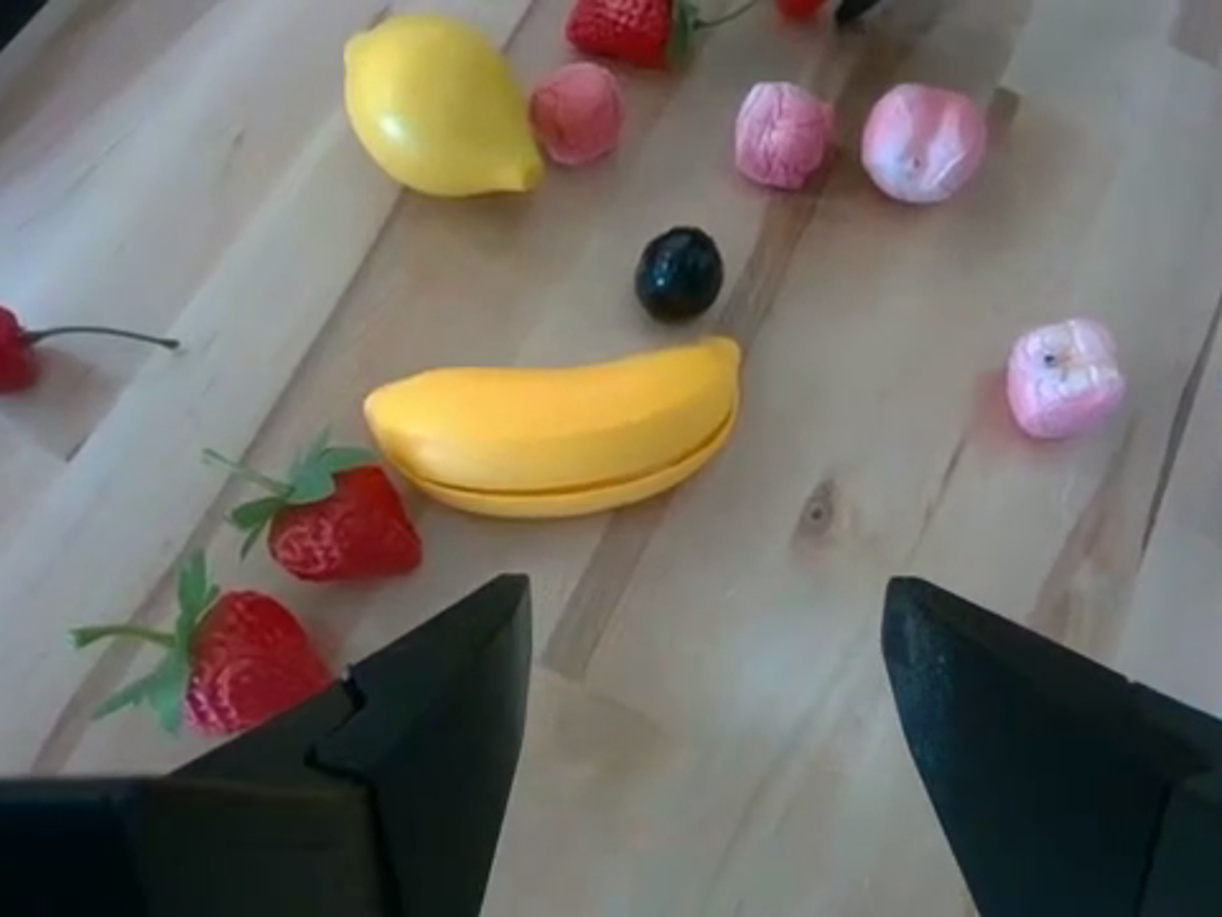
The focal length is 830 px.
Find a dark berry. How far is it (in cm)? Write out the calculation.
Location: (683, 266)
Endpoints: (678, 227), (678, 319)
Span in the image = 319 - 227 = 92 px
Actual span ~ 2.4 cm
Distance from the camera = focal length * actual span / span in the image = 830 * 2.4 / 92 = 21.7 cm
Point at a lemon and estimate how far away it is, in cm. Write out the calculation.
Location: (434, 90)
Endpoints: (349, 112), (524, 97)
Span in the image = sqrt((524 - 349)**2 + (112 - 97)**2) = 176 px
Actual span ~ 4.6 cm
Distance from the camera = focal length * actual span / span in the image = 830 * 4.6 / 176 = 21.7 cm
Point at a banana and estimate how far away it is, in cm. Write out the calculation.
Location: (530, 444)
Endpoints: (388, 456), (734, 415)
Span in the image = sqrt((734 - 388)**2 + (456 - 415)**2) = 348 px
Actual span ~ 8.5 cm
Distance from the camera = focal length * actual span / span in the image = 830 * 8.5 / 348 = 20.3 cm
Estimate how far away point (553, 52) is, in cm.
25.5
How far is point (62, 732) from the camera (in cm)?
19.5
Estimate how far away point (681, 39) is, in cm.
25.6
